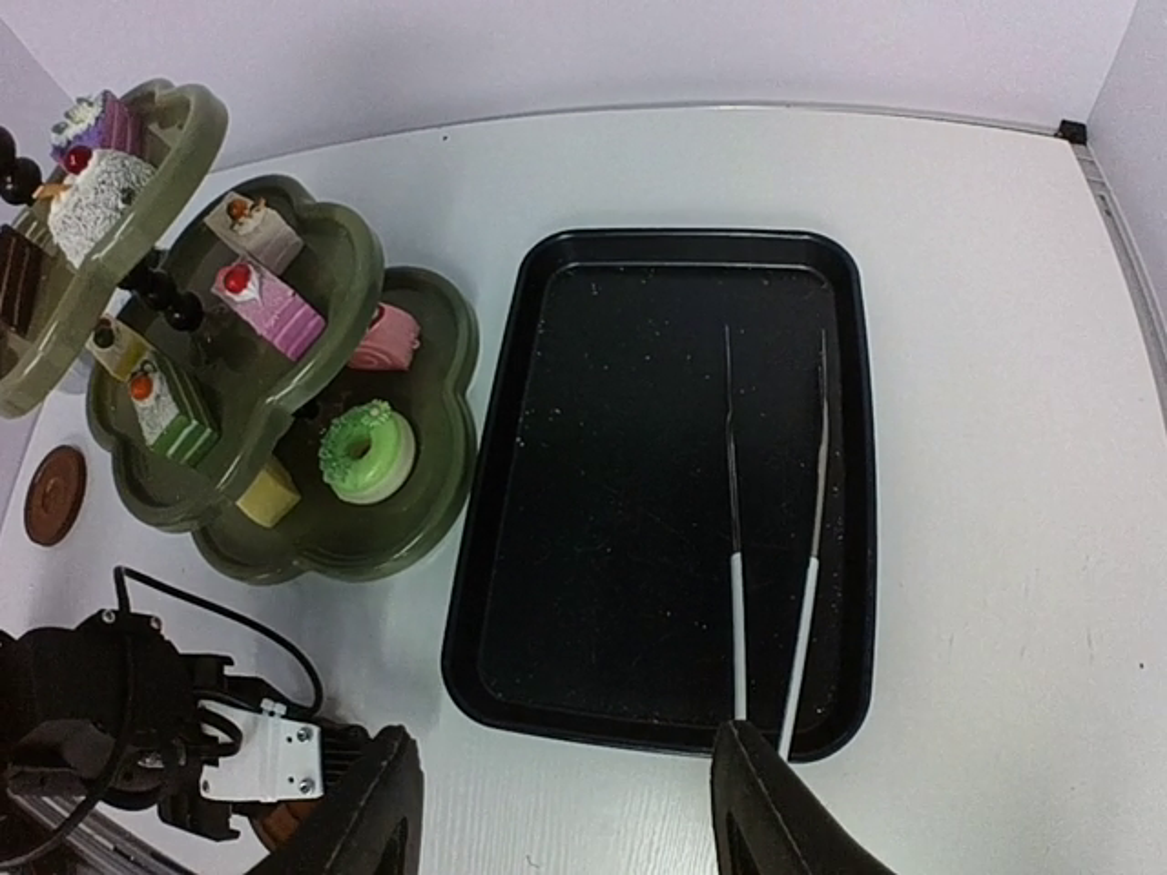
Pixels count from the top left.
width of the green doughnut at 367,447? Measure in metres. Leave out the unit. 0.067
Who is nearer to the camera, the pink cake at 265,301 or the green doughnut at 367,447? pink cake
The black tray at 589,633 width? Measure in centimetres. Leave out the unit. 24.0
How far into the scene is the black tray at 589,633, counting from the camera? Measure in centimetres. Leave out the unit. 35.6
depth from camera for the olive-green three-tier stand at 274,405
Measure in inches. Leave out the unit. 11.3
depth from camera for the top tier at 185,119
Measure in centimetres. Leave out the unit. 22.7
